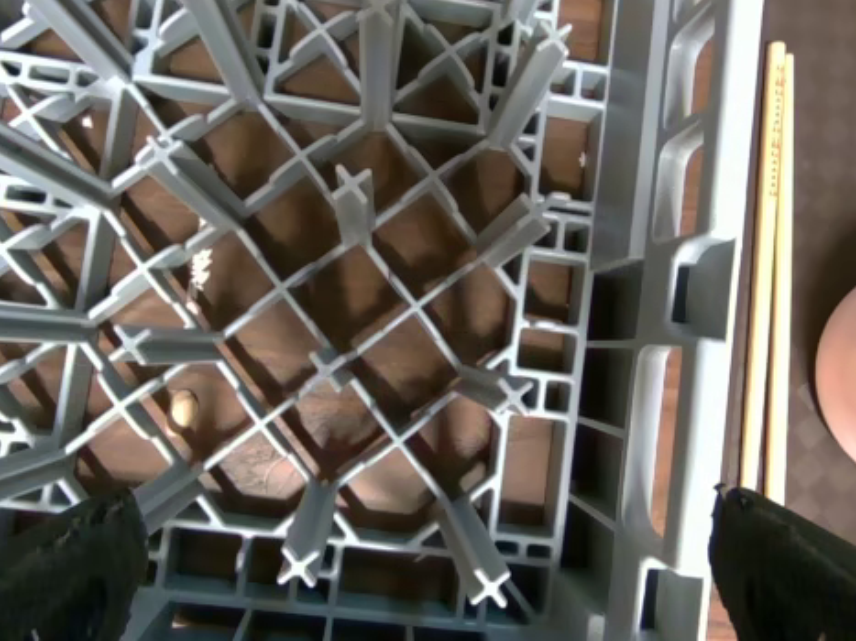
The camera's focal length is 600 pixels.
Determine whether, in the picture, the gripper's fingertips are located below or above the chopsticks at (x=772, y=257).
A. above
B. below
B
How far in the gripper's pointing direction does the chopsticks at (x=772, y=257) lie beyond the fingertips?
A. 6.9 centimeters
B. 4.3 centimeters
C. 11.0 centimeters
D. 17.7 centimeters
D
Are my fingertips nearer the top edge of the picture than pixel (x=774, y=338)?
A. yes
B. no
B
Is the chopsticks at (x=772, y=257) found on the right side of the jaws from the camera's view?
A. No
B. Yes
B
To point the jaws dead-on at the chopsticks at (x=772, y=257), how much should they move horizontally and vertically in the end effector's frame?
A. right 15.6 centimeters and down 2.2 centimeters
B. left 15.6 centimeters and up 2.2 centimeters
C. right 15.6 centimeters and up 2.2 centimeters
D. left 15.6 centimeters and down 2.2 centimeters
A
